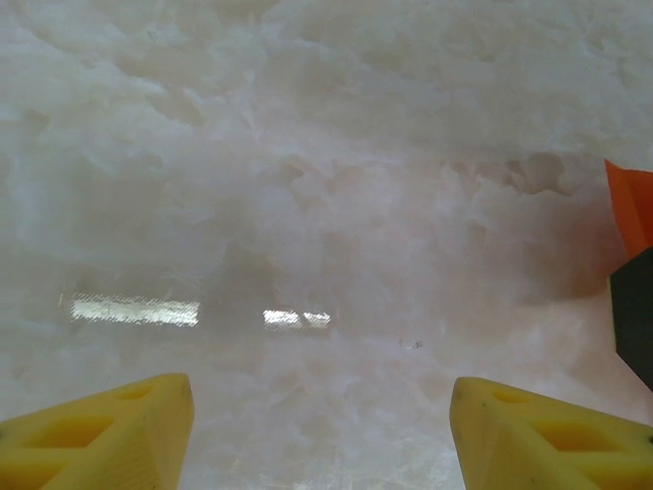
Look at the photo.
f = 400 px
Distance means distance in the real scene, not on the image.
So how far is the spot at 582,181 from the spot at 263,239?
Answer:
I get 19.7 cm.
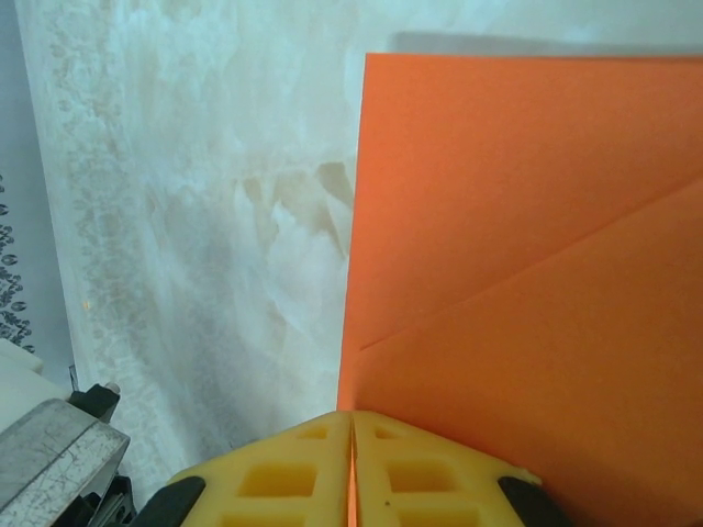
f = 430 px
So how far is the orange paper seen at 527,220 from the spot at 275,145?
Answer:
I get 7.0 cm.
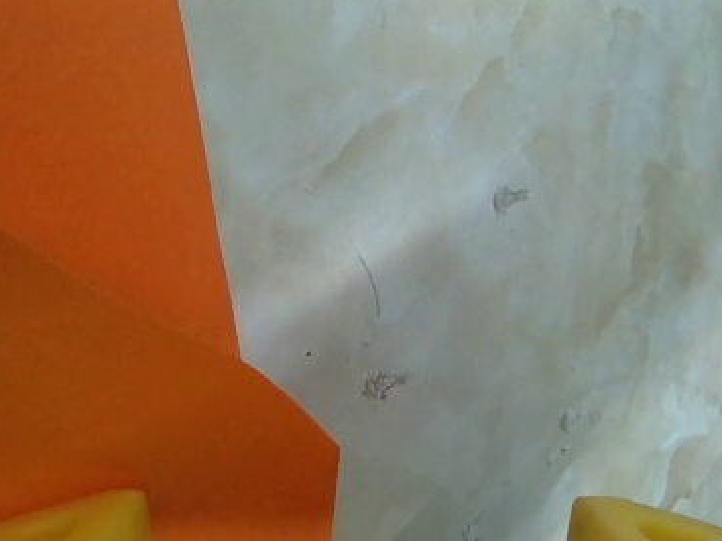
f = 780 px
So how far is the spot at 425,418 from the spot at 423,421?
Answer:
I get 0.1 cm.
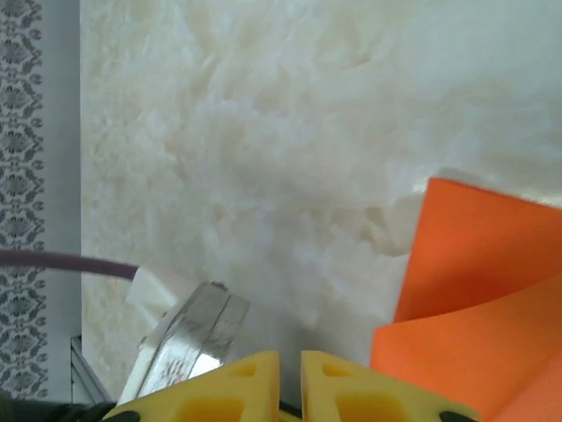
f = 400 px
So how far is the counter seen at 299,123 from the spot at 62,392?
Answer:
I get 64.7 cm.
